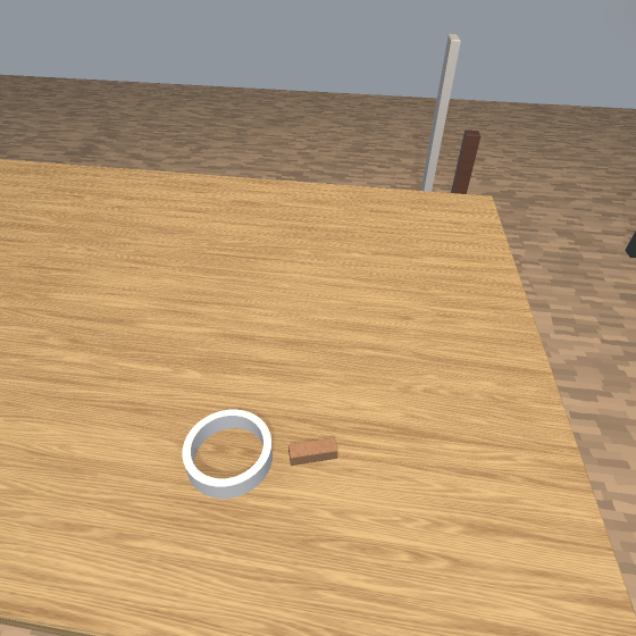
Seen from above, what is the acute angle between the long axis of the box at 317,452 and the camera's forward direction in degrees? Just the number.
79
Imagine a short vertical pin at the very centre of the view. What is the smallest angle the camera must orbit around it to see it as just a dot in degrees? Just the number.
49
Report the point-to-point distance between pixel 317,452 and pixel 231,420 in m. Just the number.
0.11
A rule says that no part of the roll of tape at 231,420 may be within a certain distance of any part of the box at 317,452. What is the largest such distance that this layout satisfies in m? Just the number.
0.02
